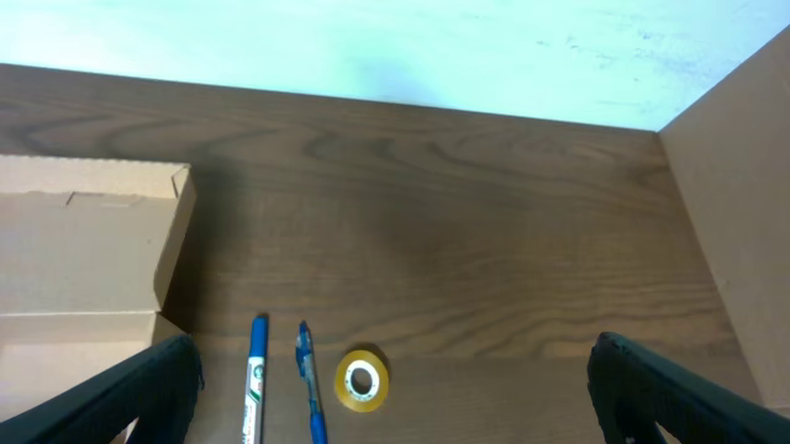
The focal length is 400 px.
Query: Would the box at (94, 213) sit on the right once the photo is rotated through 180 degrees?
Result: yes
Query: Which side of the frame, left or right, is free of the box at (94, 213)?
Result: right
